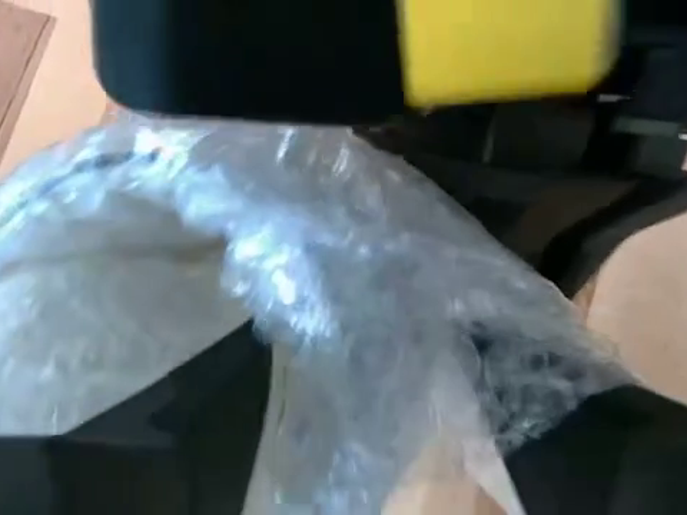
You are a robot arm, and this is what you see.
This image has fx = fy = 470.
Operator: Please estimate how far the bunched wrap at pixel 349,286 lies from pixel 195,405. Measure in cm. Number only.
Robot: 3.8
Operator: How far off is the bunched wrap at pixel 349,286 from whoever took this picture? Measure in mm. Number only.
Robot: 90
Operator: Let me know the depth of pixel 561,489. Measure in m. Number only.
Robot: 0.073
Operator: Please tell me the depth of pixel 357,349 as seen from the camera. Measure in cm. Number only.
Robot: 9.0
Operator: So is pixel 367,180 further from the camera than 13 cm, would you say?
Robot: no
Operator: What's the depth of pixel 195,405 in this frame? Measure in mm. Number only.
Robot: 62
